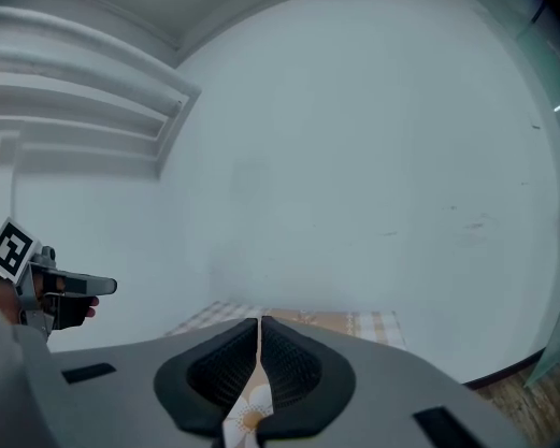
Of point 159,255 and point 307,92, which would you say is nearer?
point 307,92

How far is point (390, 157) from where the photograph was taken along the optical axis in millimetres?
531

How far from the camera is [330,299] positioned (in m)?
0.623

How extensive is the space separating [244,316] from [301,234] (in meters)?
0.408

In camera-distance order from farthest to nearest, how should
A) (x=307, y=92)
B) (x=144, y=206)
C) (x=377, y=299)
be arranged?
(x=144, y=206)
(x=307, y=92)
(x=377, y=299)

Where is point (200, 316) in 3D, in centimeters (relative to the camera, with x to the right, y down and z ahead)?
(-34.7, 40.8, 59.7)

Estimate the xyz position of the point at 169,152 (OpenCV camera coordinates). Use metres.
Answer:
(-0.749, -0.516, 0.931)

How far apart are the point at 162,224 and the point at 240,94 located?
37.48 inches

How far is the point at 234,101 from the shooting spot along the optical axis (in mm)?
728

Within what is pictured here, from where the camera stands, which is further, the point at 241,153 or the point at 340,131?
the point at 241,153

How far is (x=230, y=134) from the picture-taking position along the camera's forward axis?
29.56 inches

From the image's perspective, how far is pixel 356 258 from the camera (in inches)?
23.29

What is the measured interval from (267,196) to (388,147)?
520 millimetres

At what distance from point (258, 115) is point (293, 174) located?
346 millimetres

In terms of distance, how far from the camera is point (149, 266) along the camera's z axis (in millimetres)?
819

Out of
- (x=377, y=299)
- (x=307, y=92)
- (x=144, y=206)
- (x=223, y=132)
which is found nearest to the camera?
(x=377, y=299)

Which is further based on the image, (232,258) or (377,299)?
(232,258)

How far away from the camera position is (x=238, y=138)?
73.7 centimetres

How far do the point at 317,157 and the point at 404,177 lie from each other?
335 millimetres

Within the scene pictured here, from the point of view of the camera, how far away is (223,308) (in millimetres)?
653

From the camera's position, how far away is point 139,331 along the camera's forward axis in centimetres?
63.6

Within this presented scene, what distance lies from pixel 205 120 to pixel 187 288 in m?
1.066

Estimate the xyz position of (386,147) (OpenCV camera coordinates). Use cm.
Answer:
(39.7, -28.6, 53.2)
